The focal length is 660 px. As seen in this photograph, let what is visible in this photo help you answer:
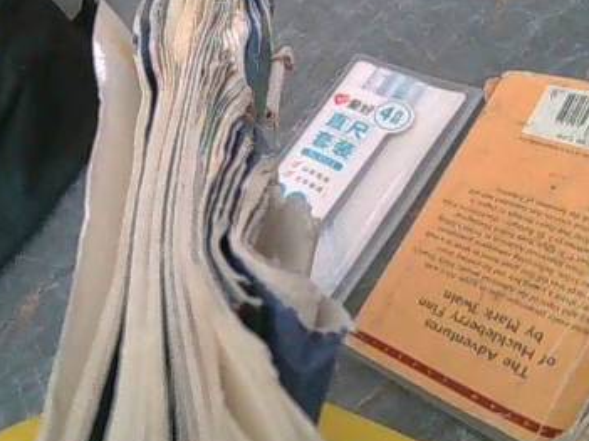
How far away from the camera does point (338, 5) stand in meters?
0.455

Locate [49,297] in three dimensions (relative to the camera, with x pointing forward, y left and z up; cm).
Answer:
(41.0, 15.8, -5.0)

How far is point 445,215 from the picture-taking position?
33.5cm

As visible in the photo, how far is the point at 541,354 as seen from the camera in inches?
11.38

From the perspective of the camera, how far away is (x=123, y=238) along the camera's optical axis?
7.6cm

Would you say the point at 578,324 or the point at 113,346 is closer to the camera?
the point at 113,346

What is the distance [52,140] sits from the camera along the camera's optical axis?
419 millimetres

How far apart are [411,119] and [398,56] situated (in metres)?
0.055

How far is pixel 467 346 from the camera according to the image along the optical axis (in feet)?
0.989

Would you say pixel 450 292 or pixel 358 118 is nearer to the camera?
pixel 450 292

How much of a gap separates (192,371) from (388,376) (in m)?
0.265

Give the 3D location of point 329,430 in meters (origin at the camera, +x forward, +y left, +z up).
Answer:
(0.079, -0.004, -0.024)

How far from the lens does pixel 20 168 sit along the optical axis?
0.405 meters

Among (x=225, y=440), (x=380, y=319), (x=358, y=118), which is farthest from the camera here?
(x=358, y=118)

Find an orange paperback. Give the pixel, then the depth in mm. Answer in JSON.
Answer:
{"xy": [536, 247], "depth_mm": 312}

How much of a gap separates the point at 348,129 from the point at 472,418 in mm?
175

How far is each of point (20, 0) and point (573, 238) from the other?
14.02 inches

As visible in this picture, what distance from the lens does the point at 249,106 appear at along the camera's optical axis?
0.087m
